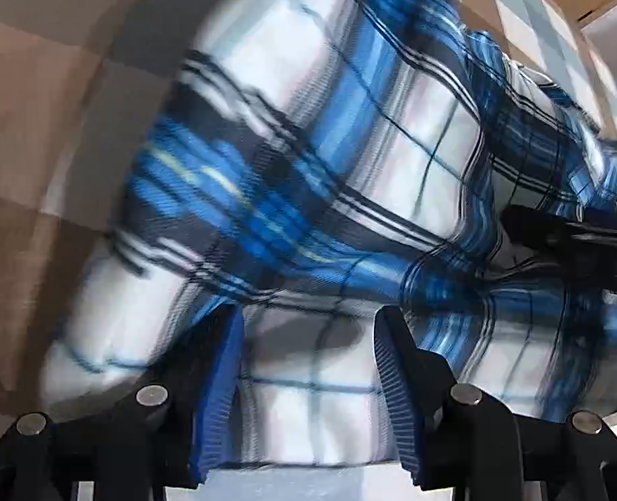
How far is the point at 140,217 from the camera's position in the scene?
9.6 cm

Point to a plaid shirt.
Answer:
(341, 132)

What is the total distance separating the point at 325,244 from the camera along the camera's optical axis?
0.13 metres

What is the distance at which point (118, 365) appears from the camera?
0.10 metres

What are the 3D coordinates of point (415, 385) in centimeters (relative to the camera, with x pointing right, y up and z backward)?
(2.5, -3.2, -9.3)

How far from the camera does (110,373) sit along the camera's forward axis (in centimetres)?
9.5

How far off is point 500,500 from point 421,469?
0.065 ft

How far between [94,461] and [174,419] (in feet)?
0.07

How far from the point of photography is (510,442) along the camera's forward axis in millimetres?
68

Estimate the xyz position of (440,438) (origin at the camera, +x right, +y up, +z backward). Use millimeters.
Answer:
(27, -40, -77)

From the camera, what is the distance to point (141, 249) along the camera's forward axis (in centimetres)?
9.6

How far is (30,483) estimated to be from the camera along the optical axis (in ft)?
0.18

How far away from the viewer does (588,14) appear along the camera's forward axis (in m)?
1.47
